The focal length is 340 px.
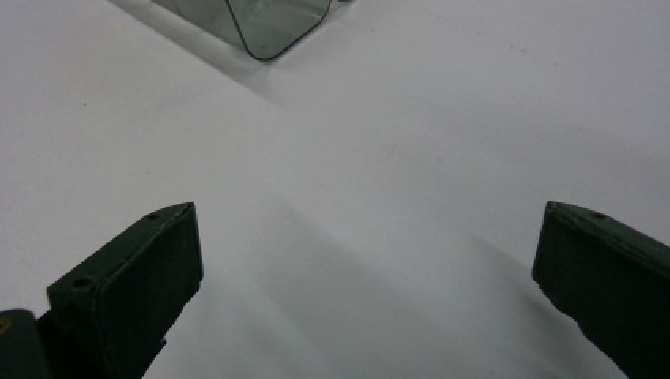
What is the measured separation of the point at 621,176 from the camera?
121 mm

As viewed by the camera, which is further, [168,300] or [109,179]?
[109,179]

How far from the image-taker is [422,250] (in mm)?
116

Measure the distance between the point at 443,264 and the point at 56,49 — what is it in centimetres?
25.8

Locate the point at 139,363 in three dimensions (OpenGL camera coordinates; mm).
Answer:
(-36, -33, -64)

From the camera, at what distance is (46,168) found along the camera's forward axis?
0.159 metres

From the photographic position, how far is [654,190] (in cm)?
11.7

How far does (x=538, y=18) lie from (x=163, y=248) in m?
0.195

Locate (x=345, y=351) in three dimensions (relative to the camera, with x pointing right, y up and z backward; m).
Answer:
(0.003, -0.049, -0.102)

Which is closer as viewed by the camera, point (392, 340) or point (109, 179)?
point (392, 340)

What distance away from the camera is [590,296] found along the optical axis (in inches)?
2.81

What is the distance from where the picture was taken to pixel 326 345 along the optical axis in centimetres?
10.4

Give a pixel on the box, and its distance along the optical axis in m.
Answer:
(261, 24), 0.159 m

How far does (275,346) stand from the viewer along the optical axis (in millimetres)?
106

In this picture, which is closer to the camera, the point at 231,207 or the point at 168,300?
the point at 168,300

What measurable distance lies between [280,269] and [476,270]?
6.5 cm

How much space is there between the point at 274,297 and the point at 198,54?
146 millimetres

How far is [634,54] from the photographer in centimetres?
14.9
